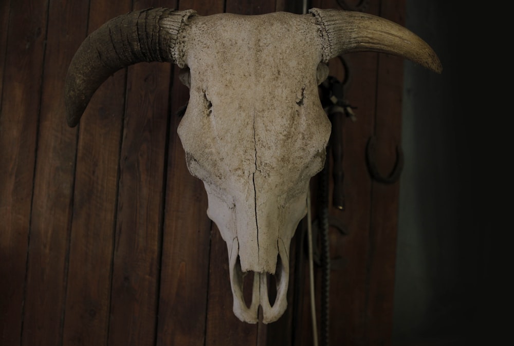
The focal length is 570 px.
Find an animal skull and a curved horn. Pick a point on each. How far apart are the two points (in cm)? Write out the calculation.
Animal skull: pixel (244, 113), depth ≈ 85.6 cm
Curved horn: pixel (370, 37), depth ≈ 91.1 cm
Gap across the image ≈ 23.8 cm
Depth gap = 91.1 − 85.6 = 5.5 cm
Distance = √(gap across the image² + depth gap²) = √(23.8² + 5.5²) = 24.4 cm
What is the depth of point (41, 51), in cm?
131.4
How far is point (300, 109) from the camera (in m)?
0.877
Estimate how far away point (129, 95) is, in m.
1.231
